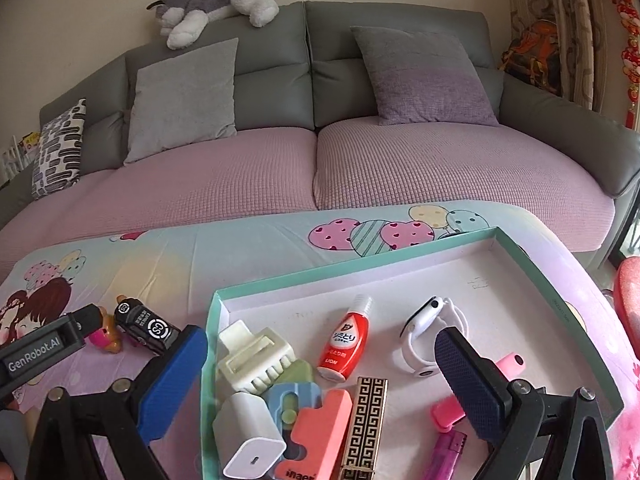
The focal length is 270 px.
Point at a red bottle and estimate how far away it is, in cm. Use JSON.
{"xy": [342, 354], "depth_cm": 18.0}
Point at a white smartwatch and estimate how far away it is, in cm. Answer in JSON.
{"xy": [438, 313], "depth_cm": 19.9}
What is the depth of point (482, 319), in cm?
19.9
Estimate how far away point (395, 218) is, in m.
0.331
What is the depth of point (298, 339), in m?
0.215
